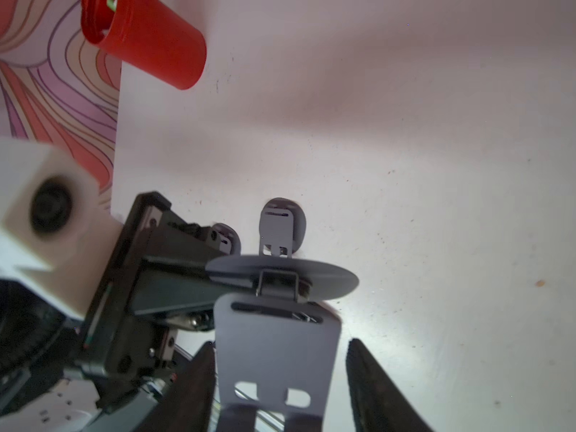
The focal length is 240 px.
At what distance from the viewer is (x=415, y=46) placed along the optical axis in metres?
0.303

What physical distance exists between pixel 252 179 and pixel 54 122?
50.1cm

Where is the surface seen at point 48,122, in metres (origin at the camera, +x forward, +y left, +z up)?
(0.528, 0.535, 0.194)

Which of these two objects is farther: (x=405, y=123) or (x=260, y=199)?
(x=260, y=199)

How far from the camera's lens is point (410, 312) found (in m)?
0.317

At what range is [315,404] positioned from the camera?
0.117 m

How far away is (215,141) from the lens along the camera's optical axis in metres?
0.451

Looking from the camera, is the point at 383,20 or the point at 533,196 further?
the point at 383,20

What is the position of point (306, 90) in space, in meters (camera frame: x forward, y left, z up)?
(0.367, -0.028, 0.178)

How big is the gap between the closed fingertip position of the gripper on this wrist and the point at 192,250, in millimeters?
78

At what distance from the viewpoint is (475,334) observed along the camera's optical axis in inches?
11.32

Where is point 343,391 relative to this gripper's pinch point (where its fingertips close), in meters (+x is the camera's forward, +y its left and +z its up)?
(0.263, -0.082, -0.190)

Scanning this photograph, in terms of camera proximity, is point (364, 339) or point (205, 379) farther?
point (364, 339)

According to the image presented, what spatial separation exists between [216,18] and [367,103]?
326mm

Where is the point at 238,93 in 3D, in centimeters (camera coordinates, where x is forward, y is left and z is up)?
(42.4, 8.8, 20.1)

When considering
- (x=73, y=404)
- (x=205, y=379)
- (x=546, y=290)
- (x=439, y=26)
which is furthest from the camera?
(x=73, y=404)

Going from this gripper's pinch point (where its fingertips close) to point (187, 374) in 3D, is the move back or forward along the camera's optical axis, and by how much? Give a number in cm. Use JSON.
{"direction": "back", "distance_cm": 1.8}

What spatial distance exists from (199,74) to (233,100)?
96 millimetres

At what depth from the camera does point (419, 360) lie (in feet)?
1.029

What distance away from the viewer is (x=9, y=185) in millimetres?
77

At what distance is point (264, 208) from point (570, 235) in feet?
1.184

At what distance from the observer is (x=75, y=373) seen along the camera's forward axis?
12.1 cm

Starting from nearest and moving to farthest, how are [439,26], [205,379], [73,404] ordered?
[205,379]
[439,26]
[73,404]

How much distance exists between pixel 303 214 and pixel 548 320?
295 millimetres

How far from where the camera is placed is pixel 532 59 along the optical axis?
0.257 m

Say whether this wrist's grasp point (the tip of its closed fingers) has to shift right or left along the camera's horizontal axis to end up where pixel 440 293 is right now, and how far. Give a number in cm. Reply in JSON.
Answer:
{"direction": "right", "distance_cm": 18.8}

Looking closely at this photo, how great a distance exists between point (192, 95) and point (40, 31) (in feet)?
1.138
